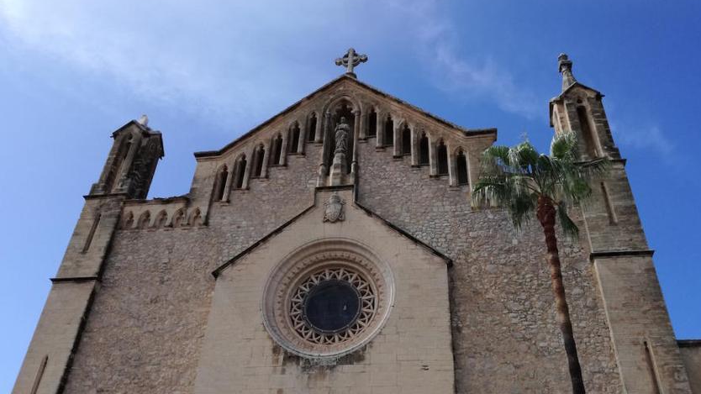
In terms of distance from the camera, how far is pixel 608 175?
1734cm

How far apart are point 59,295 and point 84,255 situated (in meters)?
1.42

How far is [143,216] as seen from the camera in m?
19.8

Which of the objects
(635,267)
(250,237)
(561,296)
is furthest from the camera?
(250,237)

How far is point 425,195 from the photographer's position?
18385 mm

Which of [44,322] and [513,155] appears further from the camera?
[44,322]

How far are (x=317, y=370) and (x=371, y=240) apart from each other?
398cm

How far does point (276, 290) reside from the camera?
56.4 ft

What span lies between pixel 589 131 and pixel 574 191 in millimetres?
5510

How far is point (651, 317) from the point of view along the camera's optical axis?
1452 centimetres

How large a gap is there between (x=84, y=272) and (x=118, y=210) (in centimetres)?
243

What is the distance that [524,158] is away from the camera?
575 inches

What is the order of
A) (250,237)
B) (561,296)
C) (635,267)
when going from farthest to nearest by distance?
(250,237) → (635,267) → (561,296)

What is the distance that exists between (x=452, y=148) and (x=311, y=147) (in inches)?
187

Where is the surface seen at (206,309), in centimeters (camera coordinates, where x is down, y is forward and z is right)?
(317, 1713, -406)

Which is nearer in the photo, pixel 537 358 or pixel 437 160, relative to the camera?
pixel 537 358

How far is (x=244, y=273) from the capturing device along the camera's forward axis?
17306mm

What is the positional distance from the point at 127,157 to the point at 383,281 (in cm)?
1091

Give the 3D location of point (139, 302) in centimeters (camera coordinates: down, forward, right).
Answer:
(306, 1772, -615)

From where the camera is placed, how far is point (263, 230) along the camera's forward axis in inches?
737

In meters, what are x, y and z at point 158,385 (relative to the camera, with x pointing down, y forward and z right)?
(4.94, 15.96, -5.04)

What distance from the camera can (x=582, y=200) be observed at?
1695cm

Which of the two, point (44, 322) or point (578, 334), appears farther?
point (44, 322)
